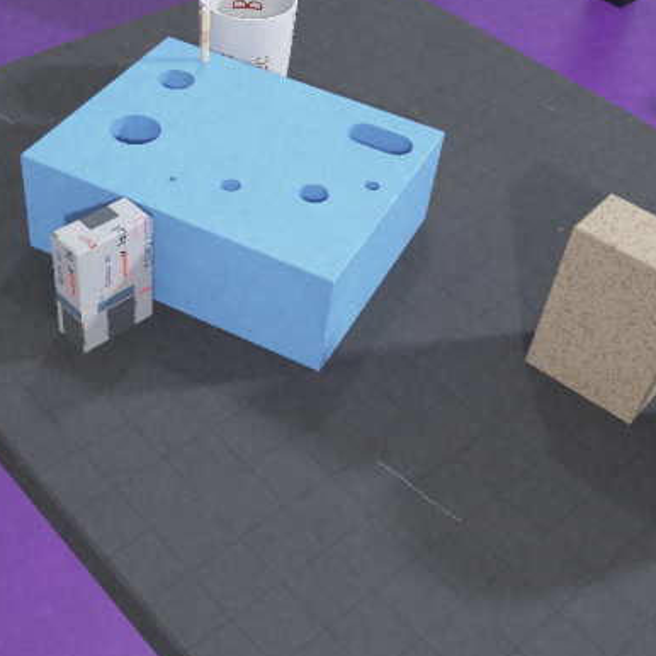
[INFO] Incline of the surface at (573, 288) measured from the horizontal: 90°
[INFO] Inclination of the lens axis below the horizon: 45°
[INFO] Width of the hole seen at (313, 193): 1.6cm
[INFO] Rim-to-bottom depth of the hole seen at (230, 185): 0.5cm
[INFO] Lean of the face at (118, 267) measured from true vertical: 0°
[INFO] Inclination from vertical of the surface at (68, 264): 0°
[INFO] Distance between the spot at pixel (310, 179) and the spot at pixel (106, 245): 12.1cm
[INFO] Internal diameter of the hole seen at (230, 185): 1.1cm
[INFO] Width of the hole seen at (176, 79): 2.2cm
